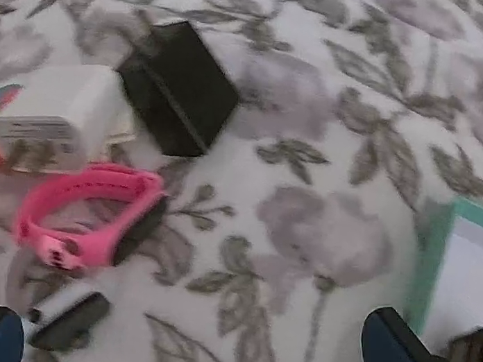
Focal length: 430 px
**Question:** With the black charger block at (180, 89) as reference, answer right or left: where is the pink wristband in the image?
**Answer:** Left.

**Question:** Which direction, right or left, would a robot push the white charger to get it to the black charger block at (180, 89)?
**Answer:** Right.

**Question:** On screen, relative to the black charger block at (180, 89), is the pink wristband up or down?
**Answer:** Down.

